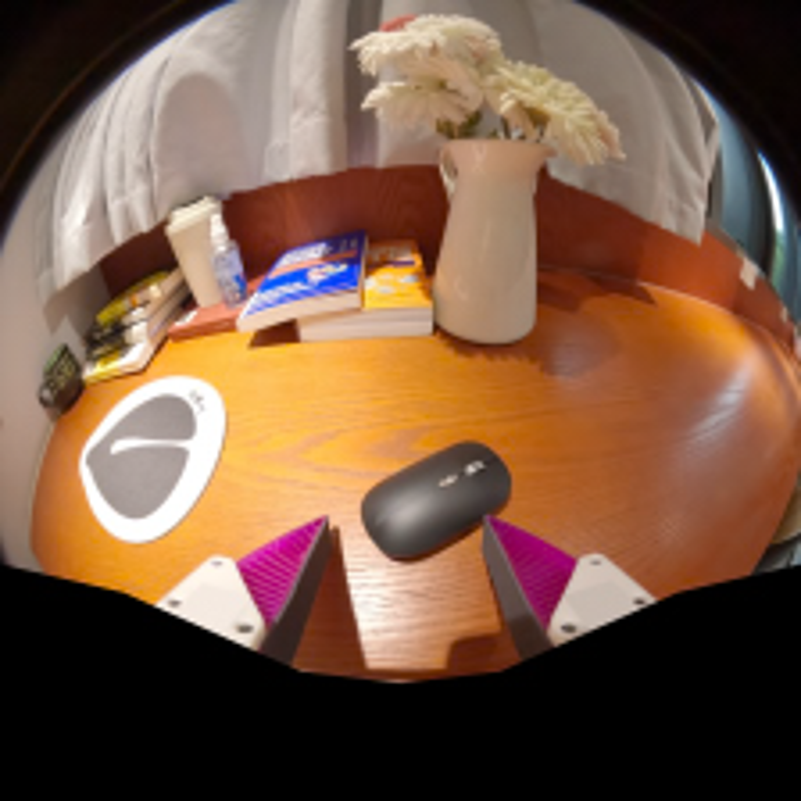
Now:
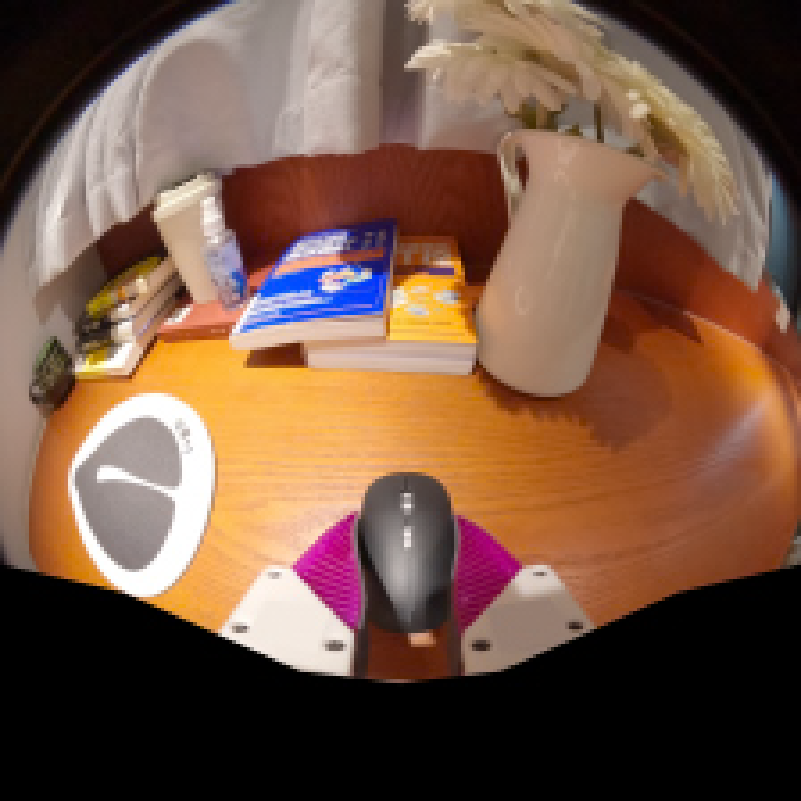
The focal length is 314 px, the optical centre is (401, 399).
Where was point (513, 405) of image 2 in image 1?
[468, 352]
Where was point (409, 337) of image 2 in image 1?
[379, 306]
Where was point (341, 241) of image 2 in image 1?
[321, 249]
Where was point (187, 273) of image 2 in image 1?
[195, 281]
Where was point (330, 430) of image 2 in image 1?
[322, 381]
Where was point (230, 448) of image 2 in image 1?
[239, 404]
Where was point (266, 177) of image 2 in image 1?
[257, 200]
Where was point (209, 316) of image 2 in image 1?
[214, 314]
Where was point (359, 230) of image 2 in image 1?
[335, 240]
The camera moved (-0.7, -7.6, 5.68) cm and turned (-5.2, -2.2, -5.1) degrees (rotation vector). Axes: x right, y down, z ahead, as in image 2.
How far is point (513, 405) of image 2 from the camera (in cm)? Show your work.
Same point in image 1: (468, 352)
Lens distortion: small
With the camera's turn undone = (468, 352) rotated by (5.2, 2.2, 5.1) degrees = (487, 329)
Disparity in y = 329 - 405 = -76 px
Pixels from centre = 329 - 399 = -70 px
Depth = (focal length · move down - pixels from centre · move ahead) / disparity = (314 · (-7.6) - (-70) · 5.68) / (-76) = (-2386.4 - (-397.6)) / (-76) = -1988.8 / (-76) = 26.2 cm
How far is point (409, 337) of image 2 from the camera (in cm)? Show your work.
Same point in image 1: (379, 306)
Lens distortion: small
With the camera's turn undone = (379, 306) rotated by (5.2, 2.2, 5.1) degrees = (400, 273)
Disparity in y = 273 - 337 = -64 px
Pixels from centre = 273 - 399 = -126 px
Depth = (focal length · move down - pixels from centre · move ahead) / disparity = (314 · (-7.6) - (-126) · 5.68) / (-64) = (-2386.4 - (-715.68)) / (-64) = -1670.72 / (-64) = 26.1 cm
